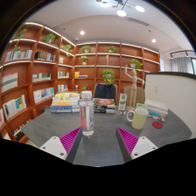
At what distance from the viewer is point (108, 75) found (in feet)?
7.615

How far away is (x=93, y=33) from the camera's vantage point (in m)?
1.724

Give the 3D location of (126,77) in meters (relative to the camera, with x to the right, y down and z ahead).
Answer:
(0.949, -0.684, 2.419)

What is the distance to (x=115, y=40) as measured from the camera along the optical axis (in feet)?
6.801

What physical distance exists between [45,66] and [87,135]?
2.073 meters

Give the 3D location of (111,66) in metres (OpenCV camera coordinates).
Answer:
(0.433, -1.015, 2.371)

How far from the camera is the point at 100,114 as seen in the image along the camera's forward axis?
0.532 meters

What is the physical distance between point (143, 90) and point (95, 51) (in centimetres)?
216.9

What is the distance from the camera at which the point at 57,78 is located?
181.4 cm

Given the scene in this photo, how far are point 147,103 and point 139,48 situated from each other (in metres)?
2.591

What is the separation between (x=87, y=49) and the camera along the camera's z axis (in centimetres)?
222.2

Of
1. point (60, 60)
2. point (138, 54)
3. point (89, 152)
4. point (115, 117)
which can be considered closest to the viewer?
point (89, 152)

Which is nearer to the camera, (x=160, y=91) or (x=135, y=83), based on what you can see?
(x=135, y=83)

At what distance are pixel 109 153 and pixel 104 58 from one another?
2.699m

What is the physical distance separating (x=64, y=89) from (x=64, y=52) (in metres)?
1.312

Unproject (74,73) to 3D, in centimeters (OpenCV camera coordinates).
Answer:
(-88.8, -88.6, 268.1)

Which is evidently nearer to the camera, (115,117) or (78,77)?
(115,117)

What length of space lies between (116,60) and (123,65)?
0.281m

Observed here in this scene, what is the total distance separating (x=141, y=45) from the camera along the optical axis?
1.898m

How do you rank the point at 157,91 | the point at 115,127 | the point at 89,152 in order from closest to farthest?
the point at 89,152, the point at 115,127, the point at 157,91

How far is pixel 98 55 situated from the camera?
241.1cm

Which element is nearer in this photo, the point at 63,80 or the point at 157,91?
the point at 157,91

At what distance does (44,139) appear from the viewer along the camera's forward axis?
23.1 centimetres
